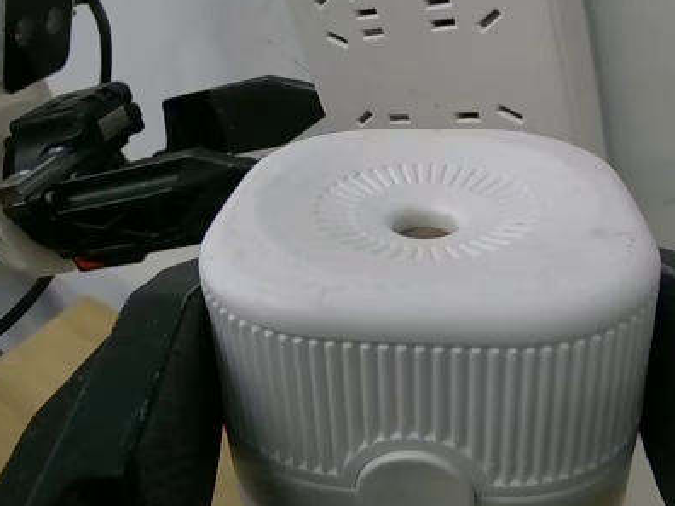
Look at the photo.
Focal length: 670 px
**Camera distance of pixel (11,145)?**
23.1 cm.

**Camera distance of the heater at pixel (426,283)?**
7.0 cm.

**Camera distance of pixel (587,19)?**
17.9 cm.

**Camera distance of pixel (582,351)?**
6.8 cm.

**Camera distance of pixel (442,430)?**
7.1 cm.

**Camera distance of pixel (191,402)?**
7.6 cm.

